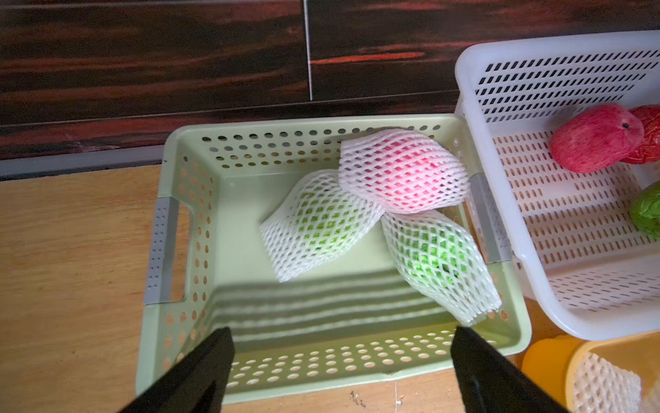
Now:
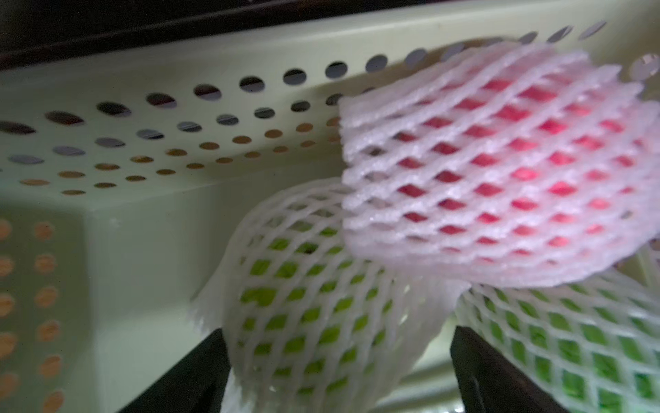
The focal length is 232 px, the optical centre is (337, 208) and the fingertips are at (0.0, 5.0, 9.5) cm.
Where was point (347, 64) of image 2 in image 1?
[345, 130]
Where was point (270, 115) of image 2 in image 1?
[315, 143]
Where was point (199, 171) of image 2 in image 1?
[278, 165]
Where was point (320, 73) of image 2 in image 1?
[336, 131]
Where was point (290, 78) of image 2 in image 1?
[326, 132]
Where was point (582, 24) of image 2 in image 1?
[431, 125]
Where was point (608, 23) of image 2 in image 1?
[441, 126]
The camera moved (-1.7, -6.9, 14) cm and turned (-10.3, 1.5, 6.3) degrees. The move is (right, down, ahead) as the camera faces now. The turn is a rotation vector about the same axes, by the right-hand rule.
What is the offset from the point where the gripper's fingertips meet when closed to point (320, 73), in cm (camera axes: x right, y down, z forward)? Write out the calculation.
In image 1: (336, 131)
Lens distortion: small, but non-square pixels can throw off triangulation
Depth by eye ≈ 7.8 cm
Right of the camera ≈ -0.6 cm
Down from the camera ≈ -4.3 cm
Offset = (right, down, depth) - fingertips = (-0.6, -4.3, 7.8) - (0.0, 5.0, 9.5) = (-0.6, -9.3, -1.7) cm
Between the fingers? no
